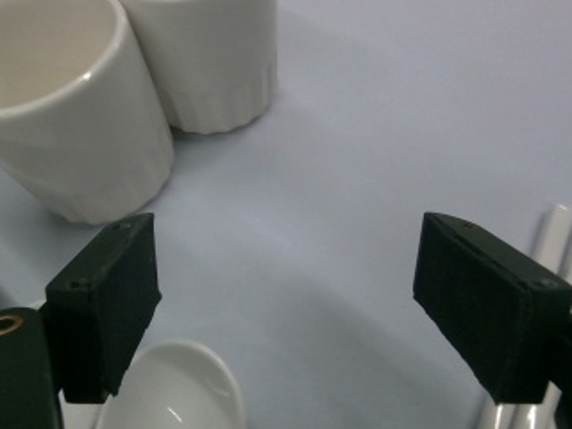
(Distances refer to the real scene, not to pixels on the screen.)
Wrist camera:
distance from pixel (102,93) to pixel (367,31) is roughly 6 inches
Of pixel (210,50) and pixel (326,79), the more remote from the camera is pixel (326,79).
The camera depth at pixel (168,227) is 6 inches.
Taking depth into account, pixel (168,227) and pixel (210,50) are 3 inches apart.
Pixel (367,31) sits 8 inches from the camera.
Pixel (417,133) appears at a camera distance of 7 inches.
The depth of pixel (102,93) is 4 inches.
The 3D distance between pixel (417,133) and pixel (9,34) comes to 7 inches.
